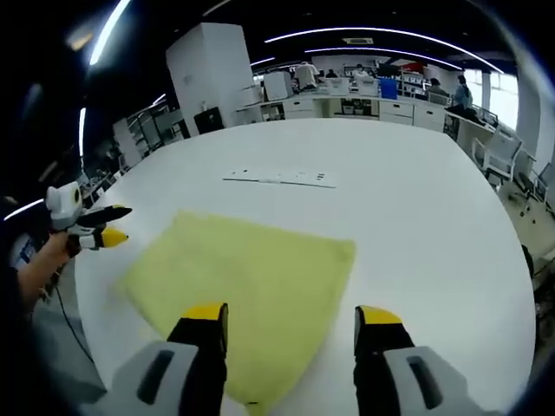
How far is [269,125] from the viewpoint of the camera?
0.85 meters

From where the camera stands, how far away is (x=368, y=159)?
405mm

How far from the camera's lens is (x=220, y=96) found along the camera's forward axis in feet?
6.90

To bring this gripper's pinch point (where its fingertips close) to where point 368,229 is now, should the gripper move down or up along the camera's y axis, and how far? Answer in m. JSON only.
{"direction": "up", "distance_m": 0.044}

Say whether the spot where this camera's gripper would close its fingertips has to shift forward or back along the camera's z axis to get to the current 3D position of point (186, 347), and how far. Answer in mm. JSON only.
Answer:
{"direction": "back", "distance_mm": 73}

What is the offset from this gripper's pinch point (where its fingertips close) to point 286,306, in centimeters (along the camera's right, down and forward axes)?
(-1.2, 3.8, 5.9)

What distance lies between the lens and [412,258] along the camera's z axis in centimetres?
19.7

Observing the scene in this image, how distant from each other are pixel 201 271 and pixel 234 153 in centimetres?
48.0

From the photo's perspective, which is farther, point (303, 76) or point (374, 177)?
point (303, 76)

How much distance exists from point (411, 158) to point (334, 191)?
28.0 centimetres

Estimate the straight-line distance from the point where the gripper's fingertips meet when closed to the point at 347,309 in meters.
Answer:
0.08

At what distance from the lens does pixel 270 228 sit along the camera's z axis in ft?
0.93

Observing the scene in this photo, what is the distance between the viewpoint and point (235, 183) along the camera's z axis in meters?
0.42

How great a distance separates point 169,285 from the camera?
23.0cm

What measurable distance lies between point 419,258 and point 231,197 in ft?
1.19

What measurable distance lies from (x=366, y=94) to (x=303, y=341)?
7.709 feet

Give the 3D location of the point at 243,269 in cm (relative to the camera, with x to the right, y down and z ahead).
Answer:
(-5.9, 6.4, 23.2)

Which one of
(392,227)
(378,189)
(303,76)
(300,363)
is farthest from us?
(303,76)

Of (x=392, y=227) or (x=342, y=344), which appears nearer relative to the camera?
(x=342, y=344)

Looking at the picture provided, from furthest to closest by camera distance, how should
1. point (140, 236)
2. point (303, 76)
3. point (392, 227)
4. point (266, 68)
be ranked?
point (266, 68) > point (303, 76) > point (140, 236) > point (392, 227)

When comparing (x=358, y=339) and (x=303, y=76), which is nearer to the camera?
(x=358, y=339)

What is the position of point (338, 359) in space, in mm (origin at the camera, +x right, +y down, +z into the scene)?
(49, 134, 135)

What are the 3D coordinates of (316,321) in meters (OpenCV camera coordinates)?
(0.030, 0.104, 0.168)

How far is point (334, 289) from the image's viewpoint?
19.2 cm

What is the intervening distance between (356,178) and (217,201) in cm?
30.2

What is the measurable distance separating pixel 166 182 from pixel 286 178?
48.8 centimetres

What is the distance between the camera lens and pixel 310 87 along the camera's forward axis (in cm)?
326.3
